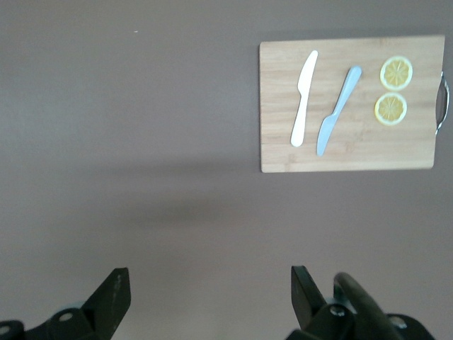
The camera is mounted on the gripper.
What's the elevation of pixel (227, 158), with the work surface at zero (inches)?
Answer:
0.0 inches
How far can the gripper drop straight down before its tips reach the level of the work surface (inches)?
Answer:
15.0 inches
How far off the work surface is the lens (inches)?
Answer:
21.0 inches
